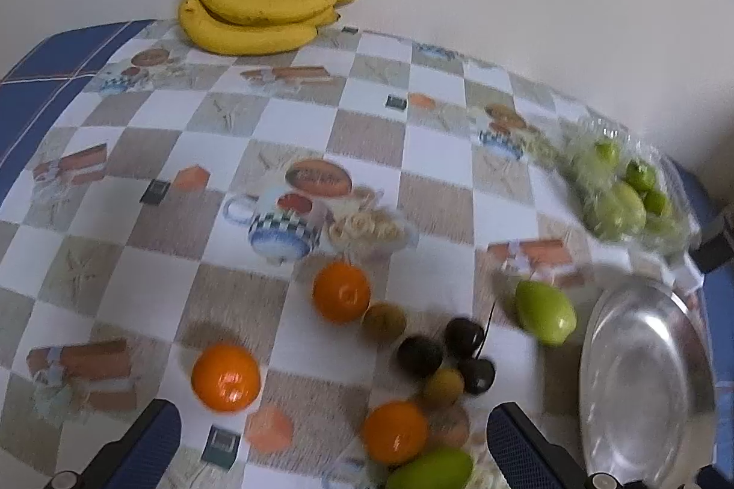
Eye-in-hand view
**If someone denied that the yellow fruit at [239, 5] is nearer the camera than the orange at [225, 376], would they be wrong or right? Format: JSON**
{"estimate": "right"}

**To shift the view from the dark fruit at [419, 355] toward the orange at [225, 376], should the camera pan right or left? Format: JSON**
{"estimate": "left"}

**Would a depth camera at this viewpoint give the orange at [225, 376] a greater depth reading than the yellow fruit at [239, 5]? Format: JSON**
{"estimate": "no"}

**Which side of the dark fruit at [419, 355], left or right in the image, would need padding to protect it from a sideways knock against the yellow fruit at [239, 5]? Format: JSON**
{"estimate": "left"}

